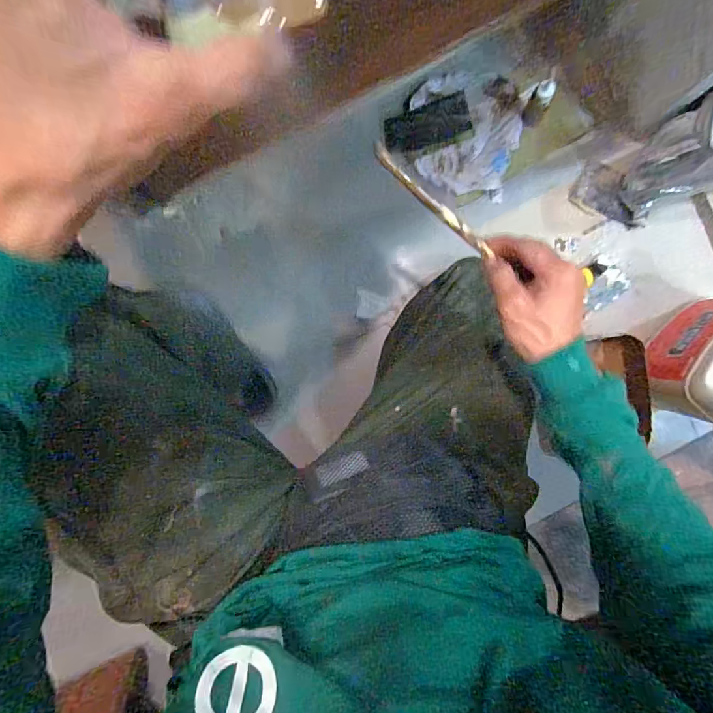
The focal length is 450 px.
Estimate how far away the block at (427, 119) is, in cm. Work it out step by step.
Endpoints: (383, 142), (470, 111)
Real span ~ 14.2 cm
Span in pixels = sqrt((470 - 383)**2 + (142 - 111)**2) = 92 px
Distance = focal length * real span / span in pixels = 450 * 14.2 / 92 = 69.5 cm
